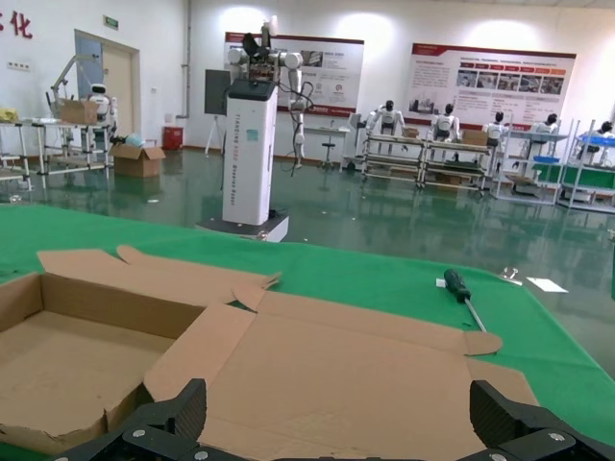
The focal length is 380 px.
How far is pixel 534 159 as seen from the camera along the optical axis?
5439 mm

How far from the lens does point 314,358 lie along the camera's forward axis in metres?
0.36

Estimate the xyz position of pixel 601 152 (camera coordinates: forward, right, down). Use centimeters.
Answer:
(519.6, 407.0, -112.7)

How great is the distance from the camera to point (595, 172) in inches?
198.44

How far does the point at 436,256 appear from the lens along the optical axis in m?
3.26

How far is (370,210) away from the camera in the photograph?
4456 millimetres

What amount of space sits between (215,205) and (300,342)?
391.0 centimetres

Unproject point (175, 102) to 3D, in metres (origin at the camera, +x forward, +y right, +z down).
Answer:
(7.101, -2.544, -2.476)

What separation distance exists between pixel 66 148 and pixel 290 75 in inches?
141.66

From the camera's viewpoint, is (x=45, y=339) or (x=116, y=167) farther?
(x=116, y=167)

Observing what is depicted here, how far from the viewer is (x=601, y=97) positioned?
5.90 meters

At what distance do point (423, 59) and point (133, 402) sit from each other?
6996mm

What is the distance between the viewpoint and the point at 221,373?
0.33m

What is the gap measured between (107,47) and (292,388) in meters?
6.97

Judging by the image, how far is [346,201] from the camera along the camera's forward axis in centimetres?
478.8

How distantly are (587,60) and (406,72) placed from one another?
2766 millimetres

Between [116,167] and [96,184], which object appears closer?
[96,184]

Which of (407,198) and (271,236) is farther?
(407,198)

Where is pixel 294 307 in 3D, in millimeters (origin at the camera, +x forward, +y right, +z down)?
(443, -18, 88)

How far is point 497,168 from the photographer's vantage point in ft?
19.35

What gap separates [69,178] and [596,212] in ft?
23.96

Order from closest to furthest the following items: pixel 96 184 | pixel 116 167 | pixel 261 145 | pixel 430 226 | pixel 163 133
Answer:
pixel 261 145, pixel 430 226, pixel 96 184, pixel 116 167, pixel 163 133

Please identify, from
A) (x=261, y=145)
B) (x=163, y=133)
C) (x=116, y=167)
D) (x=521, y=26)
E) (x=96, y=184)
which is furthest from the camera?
(x=163, y=133)
